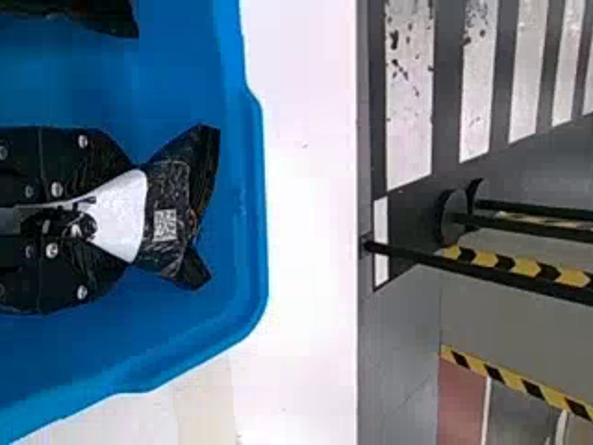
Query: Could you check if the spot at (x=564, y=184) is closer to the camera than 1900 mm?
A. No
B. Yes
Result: A
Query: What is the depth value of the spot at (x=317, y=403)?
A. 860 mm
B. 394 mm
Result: B
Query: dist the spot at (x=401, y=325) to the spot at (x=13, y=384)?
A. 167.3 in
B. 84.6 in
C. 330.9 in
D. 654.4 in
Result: B
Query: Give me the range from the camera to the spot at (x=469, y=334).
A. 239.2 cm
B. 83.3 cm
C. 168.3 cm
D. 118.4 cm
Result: A
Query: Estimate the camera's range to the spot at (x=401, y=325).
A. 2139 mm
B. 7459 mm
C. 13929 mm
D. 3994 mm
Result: A
